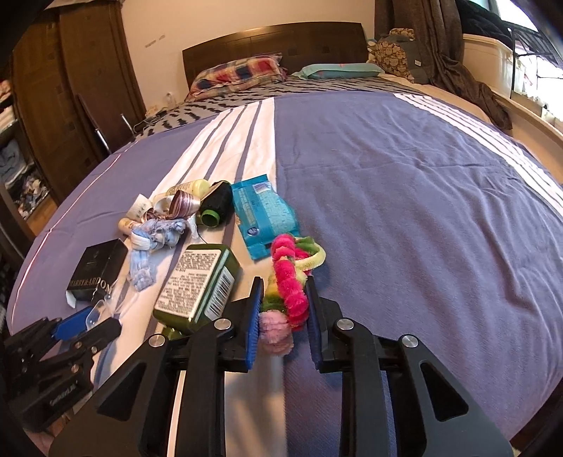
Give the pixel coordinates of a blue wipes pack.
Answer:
(264, 214)

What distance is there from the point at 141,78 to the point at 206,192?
2152mm

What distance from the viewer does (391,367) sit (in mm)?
57

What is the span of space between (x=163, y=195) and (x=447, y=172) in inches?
14.17

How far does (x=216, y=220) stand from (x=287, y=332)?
0.135 m

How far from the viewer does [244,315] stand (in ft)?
0.275

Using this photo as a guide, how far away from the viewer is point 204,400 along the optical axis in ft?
0.132

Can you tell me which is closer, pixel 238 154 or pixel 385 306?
pixel 385 306

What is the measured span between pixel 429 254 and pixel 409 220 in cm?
3.8

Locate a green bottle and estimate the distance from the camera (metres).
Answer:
[198,285], 0.120 metres

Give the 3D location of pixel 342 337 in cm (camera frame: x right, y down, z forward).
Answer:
(2.2, 3.7, 6.8)

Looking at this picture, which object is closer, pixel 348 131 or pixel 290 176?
pixel 290 176

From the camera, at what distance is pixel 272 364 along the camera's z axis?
0.100 meters

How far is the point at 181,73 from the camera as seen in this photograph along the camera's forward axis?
1338 millimetres

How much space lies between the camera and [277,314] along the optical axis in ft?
0.318

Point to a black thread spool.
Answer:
[216, 206]

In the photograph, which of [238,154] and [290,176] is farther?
[238,154]

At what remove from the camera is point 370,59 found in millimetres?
1197

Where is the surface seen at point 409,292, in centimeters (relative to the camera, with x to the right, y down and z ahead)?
(8.0, 3.8, 11.4)

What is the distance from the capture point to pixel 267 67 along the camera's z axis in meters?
1.063
